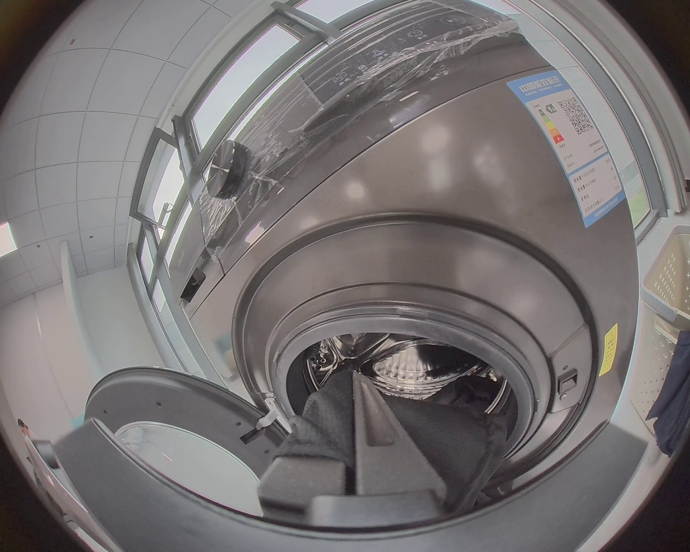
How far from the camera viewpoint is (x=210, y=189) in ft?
0.490

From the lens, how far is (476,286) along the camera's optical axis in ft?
0.375

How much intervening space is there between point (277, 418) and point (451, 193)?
374 mm

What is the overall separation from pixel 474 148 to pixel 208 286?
30.9 centimetres

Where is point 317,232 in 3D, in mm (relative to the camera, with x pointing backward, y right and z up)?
(-142, -22, 34)

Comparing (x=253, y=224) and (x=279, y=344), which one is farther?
(x=279, y=344)

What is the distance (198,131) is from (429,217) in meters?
2.172

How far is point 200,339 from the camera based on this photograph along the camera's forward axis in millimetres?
286

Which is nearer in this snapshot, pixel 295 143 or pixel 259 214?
pixel 295 143

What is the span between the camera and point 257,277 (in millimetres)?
181

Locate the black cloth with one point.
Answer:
(445,438)

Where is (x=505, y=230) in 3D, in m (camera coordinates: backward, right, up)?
(-0.093, 0.099, 0.028)

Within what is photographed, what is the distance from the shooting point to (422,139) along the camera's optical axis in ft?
0.311

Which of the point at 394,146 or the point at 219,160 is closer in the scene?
the point at 394,146

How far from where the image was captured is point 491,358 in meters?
0.113

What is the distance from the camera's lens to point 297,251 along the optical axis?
15.8cm

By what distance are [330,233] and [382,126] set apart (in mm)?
85

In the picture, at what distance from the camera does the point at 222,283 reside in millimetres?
201
